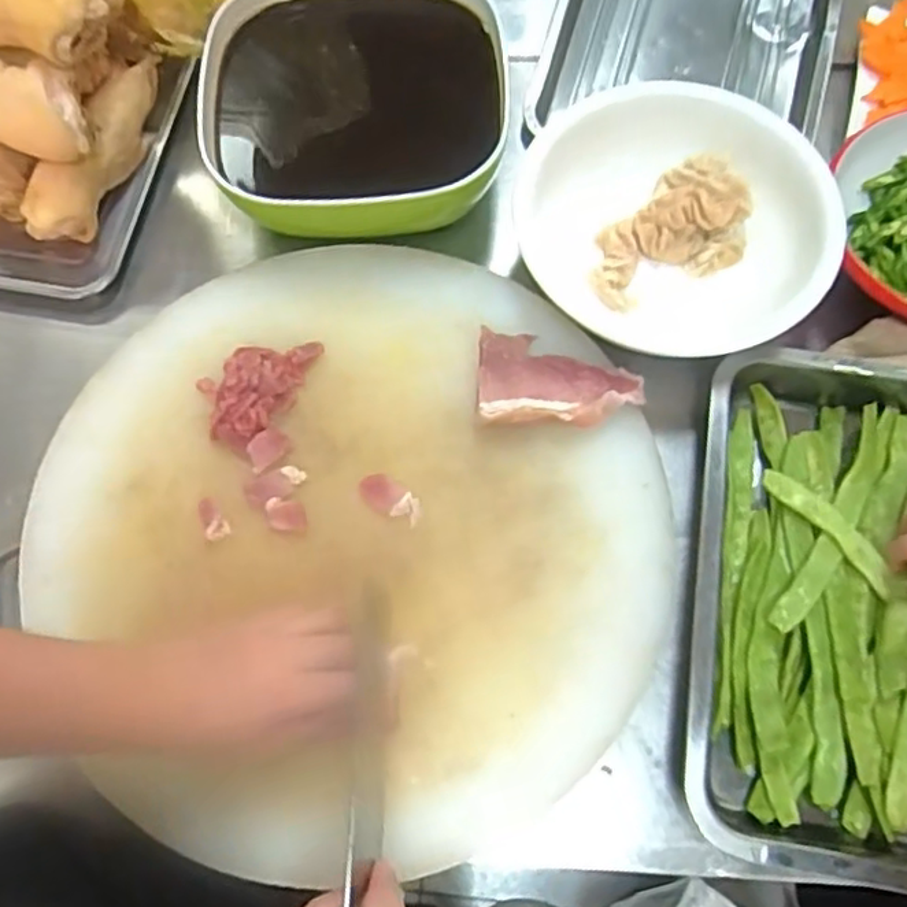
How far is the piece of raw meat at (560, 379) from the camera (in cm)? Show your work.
Endpoints: (477, 376), (642, 381)
Actual size: about 12.4 cm
Apparent size = sqrt((642 - 477)^2 + (381 - 376)^2) = 165 px
Focal length: about 780 px
Depth = focal length * actual size / apparent size = 780 * 12.4 / 165 = 58.6 cm
